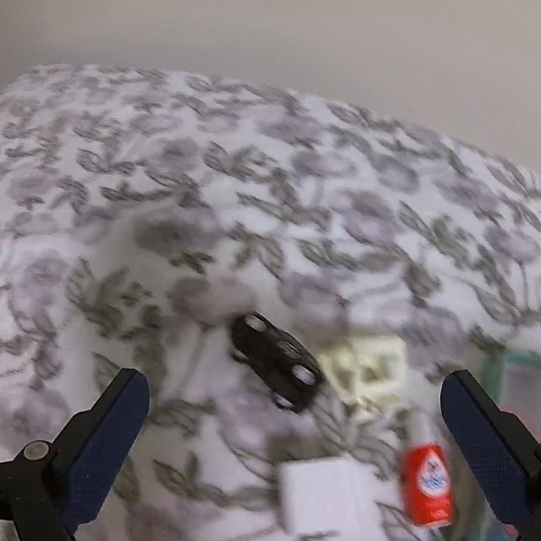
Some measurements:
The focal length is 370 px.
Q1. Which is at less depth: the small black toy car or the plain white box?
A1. The plain white box

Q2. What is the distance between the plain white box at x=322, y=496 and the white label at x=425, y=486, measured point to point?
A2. Roughly 63 mm

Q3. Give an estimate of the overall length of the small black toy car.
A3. Roughly 70 mm

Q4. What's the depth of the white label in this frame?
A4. Roughly 179 mm

